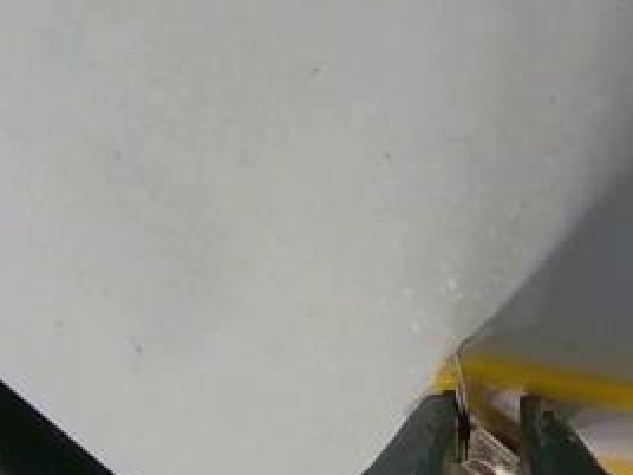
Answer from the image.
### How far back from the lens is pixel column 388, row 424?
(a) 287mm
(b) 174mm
b

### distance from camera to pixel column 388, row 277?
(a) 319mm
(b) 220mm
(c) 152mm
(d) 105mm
c

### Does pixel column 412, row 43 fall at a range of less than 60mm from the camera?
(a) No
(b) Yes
a

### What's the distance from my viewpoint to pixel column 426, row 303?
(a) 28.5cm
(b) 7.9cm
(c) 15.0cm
c

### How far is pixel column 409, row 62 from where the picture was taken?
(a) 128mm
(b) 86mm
a

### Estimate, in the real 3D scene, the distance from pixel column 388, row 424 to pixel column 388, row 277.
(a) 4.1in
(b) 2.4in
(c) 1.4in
c

